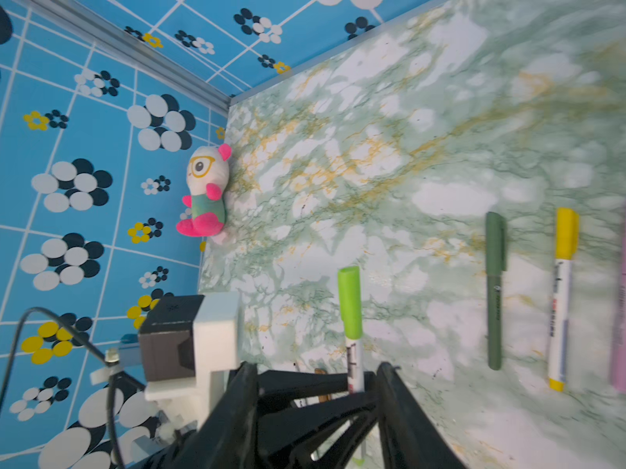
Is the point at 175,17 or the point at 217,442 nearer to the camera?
the point at 217,442

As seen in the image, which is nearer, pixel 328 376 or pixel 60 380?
pixel 328 376

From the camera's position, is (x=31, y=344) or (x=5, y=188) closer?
(x=5, y=188)

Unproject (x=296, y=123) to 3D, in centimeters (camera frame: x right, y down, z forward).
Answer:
(-3.0, -19.6, 48.5)

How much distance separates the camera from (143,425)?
2.137 feet

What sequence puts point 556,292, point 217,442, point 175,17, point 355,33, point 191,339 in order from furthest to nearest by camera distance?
1. point 175,17
2. point 355,33
3. point 556,292
4. point 191,339
5. point 217,442

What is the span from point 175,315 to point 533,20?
1.332ft

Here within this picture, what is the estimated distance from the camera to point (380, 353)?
320mm

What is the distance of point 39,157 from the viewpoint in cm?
48.3

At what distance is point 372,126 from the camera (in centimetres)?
37.3

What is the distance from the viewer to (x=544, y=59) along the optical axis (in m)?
0.252

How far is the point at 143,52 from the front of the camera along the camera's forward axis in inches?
22.29

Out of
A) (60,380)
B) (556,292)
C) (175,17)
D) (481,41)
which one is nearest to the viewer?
(556,292)

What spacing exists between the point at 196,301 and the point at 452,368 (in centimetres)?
25.8

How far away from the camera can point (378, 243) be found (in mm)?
342

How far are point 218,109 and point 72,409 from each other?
2.381ft

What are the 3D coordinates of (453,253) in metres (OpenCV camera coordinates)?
(0.152, 0.019, 0.282)

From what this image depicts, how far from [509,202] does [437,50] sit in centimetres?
20.5

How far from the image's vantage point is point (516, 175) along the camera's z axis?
0.835 ft

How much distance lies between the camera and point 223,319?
0.131 metres

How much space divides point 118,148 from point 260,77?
350 mm

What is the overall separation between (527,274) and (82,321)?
0.755m

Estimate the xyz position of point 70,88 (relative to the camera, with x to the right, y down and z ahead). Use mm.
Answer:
(-472, -268, 505)
